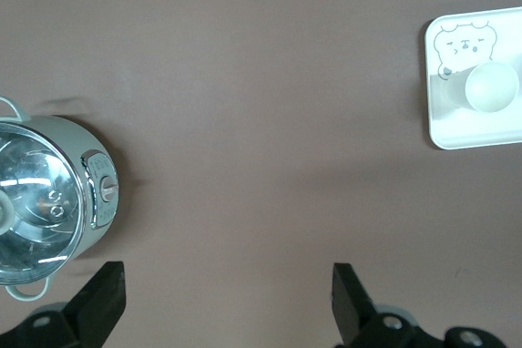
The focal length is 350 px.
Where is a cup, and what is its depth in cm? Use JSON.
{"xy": [486, 87], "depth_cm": 52.3}
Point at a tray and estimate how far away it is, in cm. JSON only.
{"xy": [461, 40], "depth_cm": 58.2}
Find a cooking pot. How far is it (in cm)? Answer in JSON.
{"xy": [38, 180], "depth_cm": 53.3}
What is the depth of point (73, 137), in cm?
54.4
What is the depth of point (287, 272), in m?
0.64
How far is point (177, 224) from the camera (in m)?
0.64
